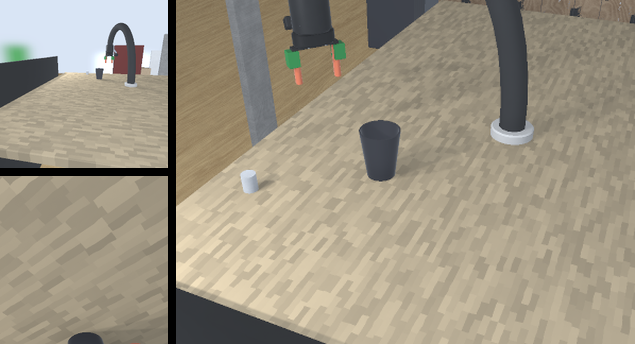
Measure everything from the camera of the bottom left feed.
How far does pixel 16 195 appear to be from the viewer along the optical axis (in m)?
0.192

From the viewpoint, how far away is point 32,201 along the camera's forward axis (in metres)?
0.198

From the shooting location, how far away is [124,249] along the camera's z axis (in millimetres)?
245

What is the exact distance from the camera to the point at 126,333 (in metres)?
0.335

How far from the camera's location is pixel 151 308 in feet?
1.009

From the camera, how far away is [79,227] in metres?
0.221

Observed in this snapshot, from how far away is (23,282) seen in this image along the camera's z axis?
0.255 m
